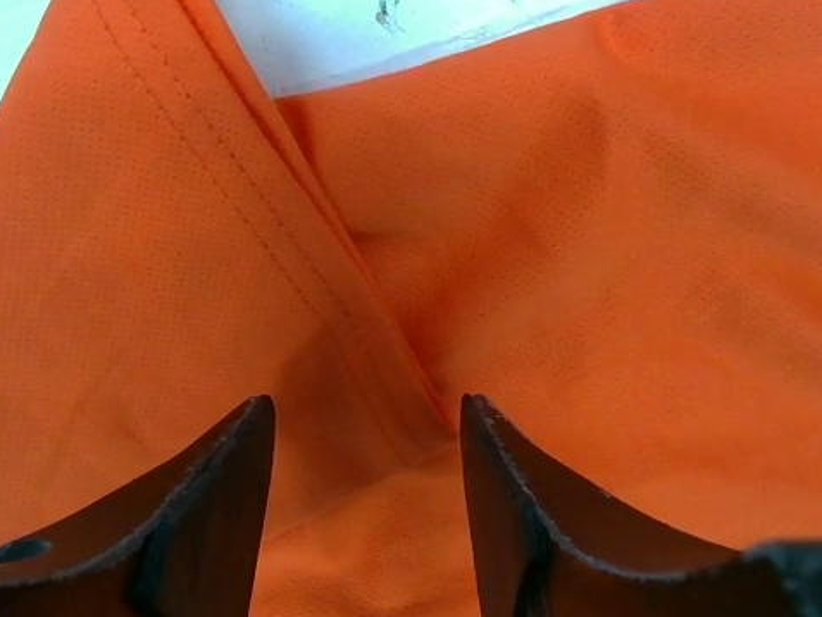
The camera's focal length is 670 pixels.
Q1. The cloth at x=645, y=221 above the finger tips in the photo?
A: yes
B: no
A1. A

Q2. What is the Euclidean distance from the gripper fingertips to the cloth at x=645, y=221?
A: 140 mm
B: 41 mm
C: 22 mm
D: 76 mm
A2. D

